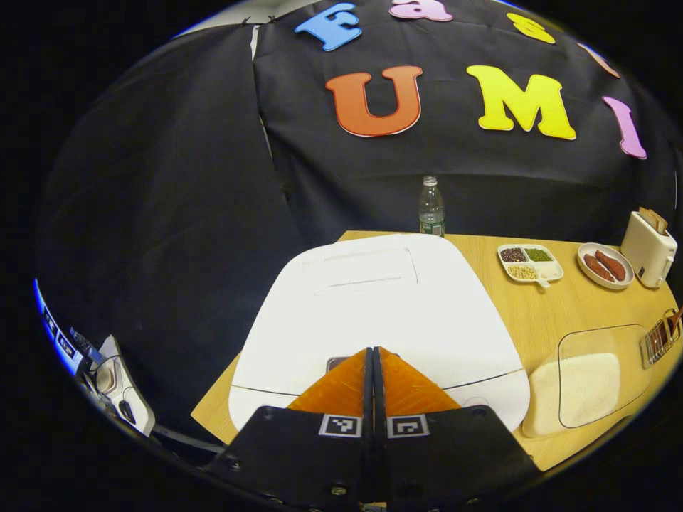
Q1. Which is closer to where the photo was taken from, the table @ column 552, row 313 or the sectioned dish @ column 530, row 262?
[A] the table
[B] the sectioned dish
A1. A

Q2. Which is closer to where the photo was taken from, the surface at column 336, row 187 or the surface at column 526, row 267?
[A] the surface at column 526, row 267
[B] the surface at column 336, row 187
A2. A

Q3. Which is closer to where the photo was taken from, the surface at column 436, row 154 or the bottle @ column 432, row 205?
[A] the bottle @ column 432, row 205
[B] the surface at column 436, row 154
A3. A

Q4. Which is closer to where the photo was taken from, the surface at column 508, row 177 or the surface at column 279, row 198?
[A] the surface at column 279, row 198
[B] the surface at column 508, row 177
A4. B

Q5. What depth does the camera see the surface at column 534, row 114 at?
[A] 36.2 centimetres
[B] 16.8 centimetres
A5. A

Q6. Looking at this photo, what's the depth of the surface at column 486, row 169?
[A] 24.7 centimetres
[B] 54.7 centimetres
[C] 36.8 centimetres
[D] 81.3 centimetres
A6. B

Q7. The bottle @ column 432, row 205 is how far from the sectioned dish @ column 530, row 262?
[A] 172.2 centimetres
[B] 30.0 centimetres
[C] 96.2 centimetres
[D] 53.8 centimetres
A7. B

